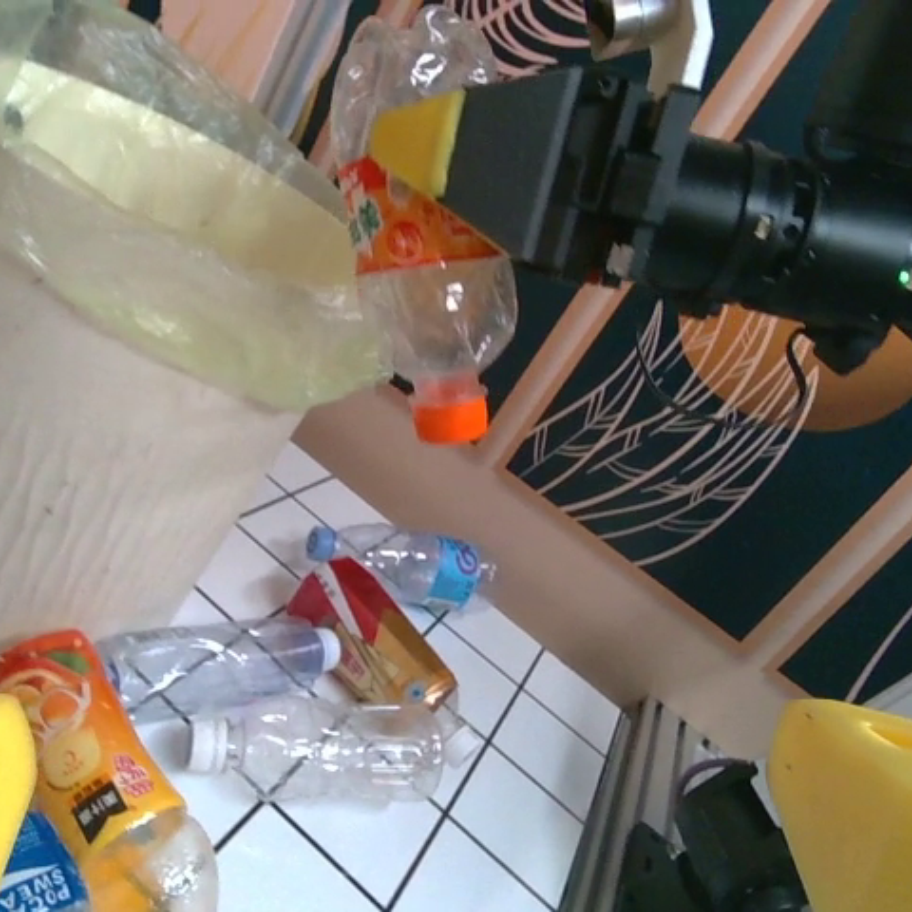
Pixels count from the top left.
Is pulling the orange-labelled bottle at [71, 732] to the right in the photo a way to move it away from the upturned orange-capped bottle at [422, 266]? no
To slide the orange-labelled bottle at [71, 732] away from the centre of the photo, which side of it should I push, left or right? right
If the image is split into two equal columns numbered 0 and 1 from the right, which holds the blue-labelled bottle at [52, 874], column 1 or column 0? column 1
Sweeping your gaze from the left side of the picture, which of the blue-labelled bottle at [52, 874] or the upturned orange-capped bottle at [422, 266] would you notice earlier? the blue-labelled bottle
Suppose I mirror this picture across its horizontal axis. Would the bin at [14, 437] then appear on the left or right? left
